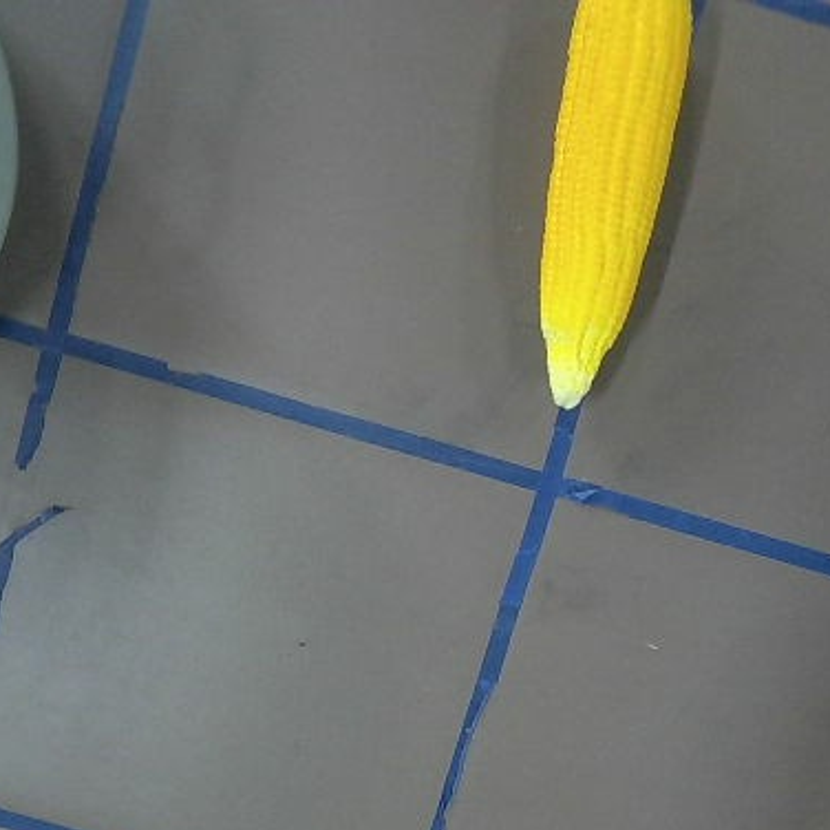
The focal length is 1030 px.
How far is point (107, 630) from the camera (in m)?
0.500
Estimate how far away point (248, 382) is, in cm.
48.4
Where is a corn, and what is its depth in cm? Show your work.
Position in the image: (625, 71)
Edges: (550, 191), (657, 209)
Span in pixels = sqrt((657 - 550)^2 + (209 - 191)^2) = 109 px
True span ≈ 4.6 cm
Depth = focal length * true span / span in pixels = 1030 * 4.6 / 109 = 43.5 cm
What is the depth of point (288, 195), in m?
0.472
